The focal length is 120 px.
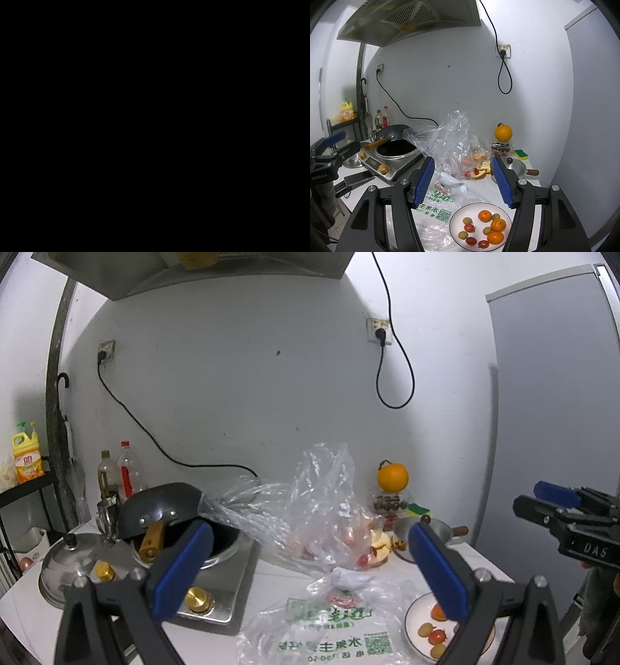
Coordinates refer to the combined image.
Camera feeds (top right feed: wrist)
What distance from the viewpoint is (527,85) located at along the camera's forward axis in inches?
23.80

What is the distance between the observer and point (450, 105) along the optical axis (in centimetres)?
74.0

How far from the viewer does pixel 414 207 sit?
61mm

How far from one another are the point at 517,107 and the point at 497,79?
0.21m

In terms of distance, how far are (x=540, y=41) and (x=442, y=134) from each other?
82.0cm

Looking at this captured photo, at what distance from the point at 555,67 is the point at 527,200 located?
2.736 feet

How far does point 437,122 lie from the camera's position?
0.79 metres

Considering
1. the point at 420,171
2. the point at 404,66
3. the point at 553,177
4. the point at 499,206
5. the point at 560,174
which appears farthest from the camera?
the point at 404,66

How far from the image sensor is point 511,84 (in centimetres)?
62.3

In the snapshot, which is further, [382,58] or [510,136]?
[382,58]

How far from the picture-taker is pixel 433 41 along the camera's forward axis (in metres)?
0.65

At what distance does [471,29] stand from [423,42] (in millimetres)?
350

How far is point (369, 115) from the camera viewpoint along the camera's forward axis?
36.33 inches

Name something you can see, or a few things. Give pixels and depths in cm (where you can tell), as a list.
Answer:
- sponge [521, 153]: 66.3 cm
- large orange [503, 132]: 58.4 cm
- phone [358, 177]
- small steel pan [515, 168]
- white plate [457, 221]: 27.0 cm
- crumpled clear bag [453, 140]

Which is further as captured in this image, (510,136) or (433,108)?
(433,108)

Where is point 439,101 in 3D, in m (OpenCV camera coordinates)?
(-0.154, -0.163, 0.753)

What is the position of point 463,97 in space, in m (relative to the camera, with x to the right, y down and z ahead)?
(0.002, -0.177, 0.711)

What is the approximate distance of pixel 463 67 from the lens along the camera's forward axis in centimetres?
66.2
